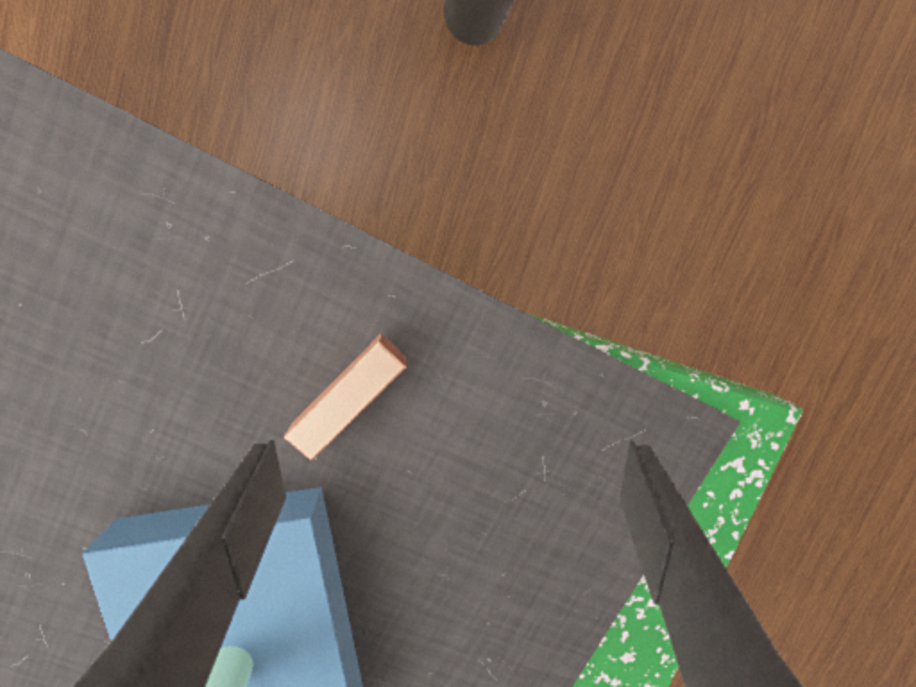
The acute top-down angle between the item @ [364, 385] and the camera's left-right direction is 45 degrees.
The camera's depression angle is 76 degrees.
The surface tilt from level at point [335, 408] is 0 degrees.
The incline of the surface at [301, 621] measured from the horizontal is 0 degrees.
